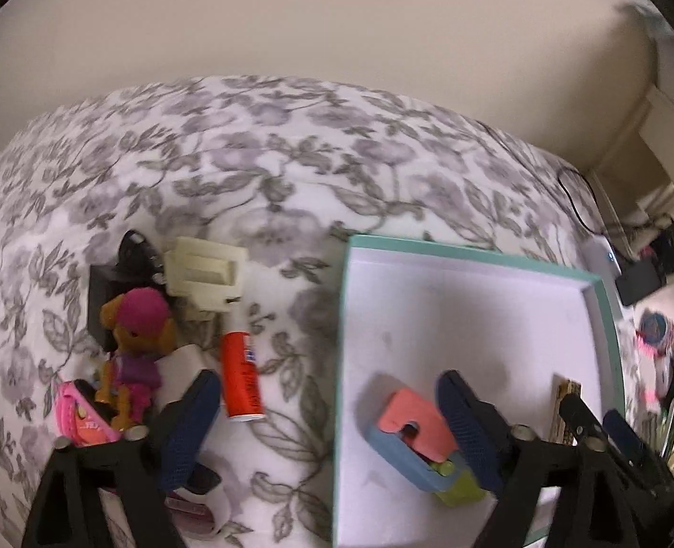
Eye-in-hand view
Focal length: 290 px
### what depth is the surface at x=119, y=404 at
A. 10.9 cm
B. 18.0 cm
A

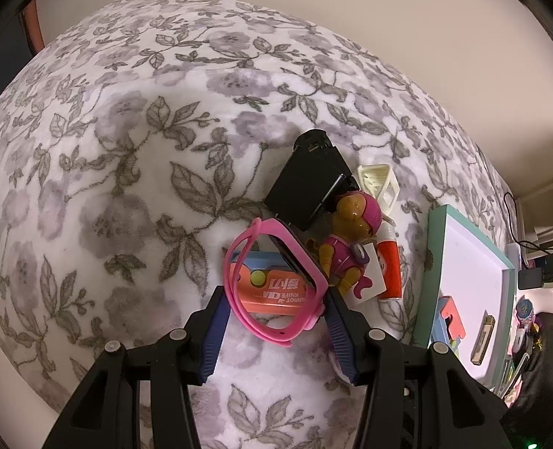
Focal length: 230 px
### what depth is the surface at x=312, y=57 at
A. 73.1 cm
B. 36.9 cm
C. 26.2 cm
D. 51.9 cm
C

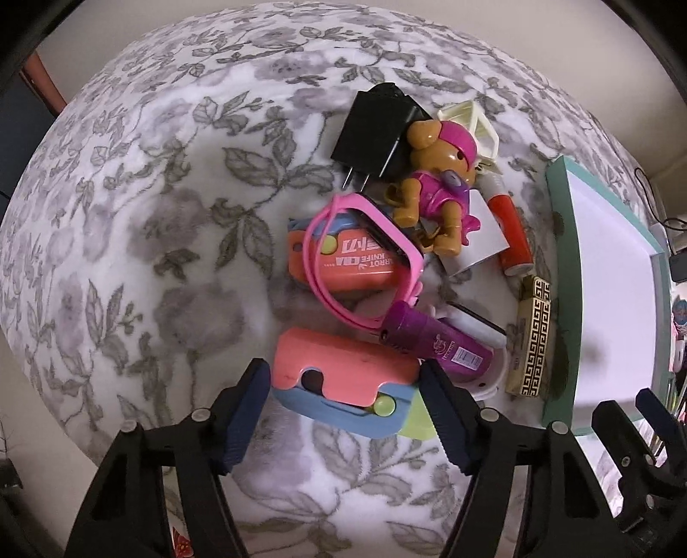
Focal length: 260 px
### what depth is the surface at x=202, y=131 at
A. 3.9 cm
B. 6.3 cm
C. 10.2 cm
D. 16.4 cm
D

